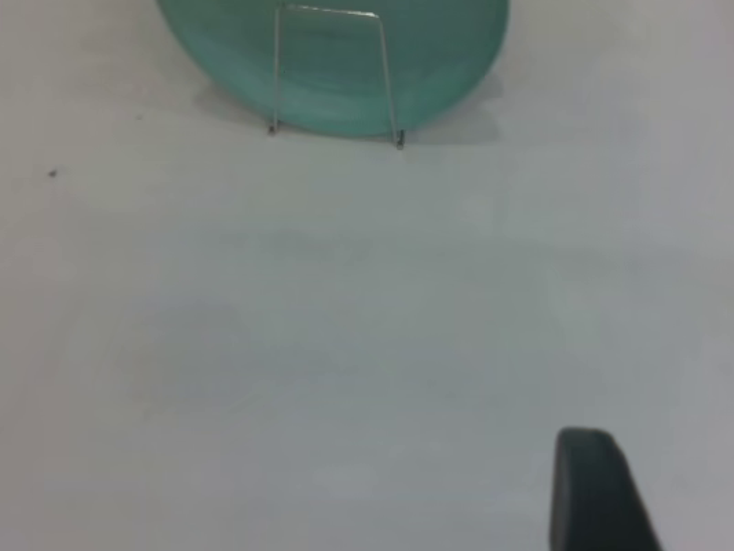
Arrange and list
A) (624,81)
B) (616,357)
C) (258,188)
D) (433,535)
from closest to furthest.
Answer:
(433,535) → (616,357) → (258,188) → (624,81)

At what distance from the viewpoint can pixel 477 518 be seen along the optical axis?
42.5 centimetres

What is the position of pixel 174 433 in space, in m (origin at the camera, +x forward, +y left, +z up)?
(0.449, 0.102, -0.084)

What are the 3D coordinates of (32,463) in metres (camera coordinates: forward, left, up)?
(0.440, 0.172, -0.097)

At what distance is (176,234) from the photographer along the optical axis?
0.516 metres

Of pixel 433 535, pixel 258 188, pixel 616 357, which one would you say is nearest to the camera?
pixel 433 535

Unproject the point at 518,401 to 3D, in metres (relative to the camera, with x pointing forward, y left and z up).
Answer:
(0.459, -0.083, -0.069)

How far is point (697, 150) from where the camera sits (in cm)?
55.3

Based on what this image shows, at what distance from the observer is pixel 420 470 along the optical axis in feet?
1.437

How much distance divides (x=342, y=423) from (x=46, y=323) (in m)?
0.179

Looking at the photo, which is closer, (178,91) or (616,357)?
(616,357)

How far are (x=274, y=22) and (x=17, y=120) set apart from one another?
0.183 metres

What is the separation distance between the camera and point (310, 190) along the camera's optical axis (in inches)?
21.04

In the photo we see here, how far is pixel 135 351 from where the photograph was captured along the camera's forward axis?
0.474 meters

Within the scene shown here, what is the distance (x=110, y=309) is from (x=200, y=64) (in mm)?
167

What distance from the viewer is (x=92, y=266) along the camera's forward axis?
503mm

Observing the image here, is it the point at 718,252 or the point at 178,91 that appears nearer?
the point at 718,252

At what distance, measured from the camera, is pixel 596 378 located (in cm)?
46.6

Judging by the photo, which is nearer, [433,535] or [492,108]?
[433,535]

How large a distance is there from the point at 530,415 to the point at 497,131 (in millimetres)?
203

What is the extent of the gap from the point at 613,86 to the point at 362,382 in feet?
0.935

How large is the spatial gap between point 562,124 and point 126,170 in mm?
288

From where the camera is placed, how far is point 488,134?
0.560 m
